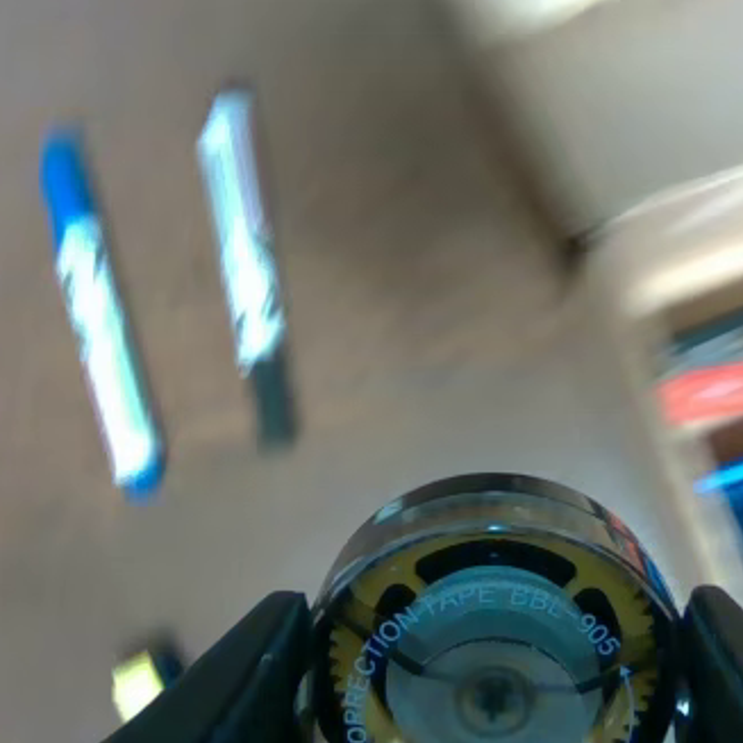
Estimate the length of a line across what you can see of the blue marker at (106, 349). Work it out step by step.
Actual span ≈ 15.1 cm
Endpoints: (47, 138), (148, 494)
Apparent span = √((148 − 47)² + (494 − 138)²) = 370 px
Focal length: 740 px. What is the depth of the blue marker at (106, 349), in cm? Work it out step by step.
Distance from the camera = focal length × actual span / apparent span = 740 × 15.1 / 370 = 30.2 cm
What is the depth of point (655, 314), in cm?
28.5
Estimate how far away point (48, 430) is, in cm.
29.2
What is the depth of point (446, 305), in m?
0.289
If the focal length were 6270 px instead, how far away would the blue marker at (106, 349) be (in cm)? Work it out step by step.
Distance from the camera = focal length × actual span / apparent span = 6270 × 15.1 / 370 = 255.9 cm
